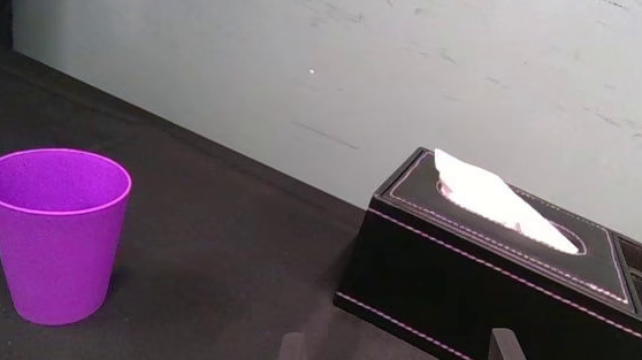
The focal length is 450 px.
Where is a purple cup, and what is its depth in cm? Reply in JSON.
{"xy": [61, 197], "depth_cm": 25.8}
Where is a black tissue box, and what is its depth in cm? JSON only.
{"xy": [616, 315], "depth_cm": 26.0}
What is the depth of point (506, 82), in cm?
61.2
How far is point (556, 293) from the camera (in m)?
0.268
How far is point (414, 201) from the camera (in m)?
0.294
